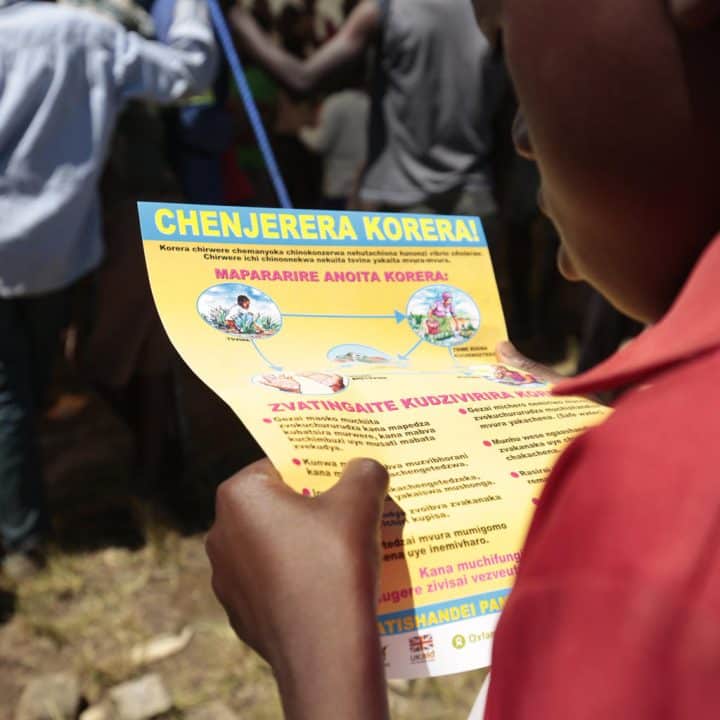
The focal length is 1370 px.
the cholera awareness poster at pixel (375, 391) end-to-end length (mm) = 275
